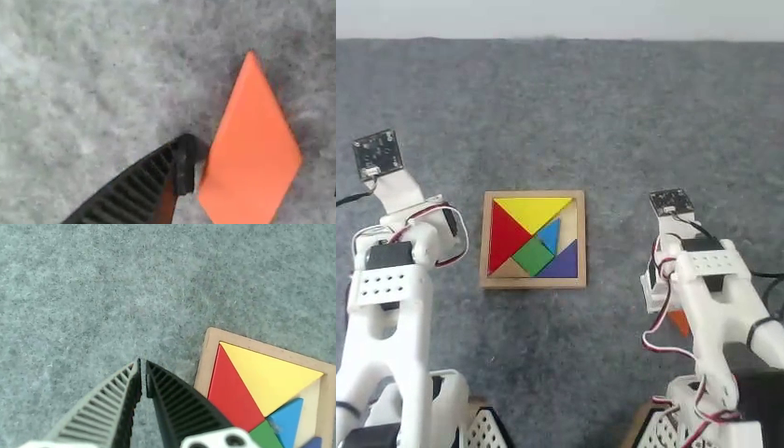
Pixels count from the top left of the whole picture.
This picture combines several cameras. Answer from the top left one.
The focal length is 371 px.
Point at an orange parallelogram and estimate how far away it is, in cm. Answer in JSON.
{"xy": [251, 158], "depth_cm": 10.7}
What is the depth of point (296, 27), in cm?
9.9
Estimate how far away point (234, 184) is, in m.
0.110
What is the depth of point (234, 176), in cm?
10.9
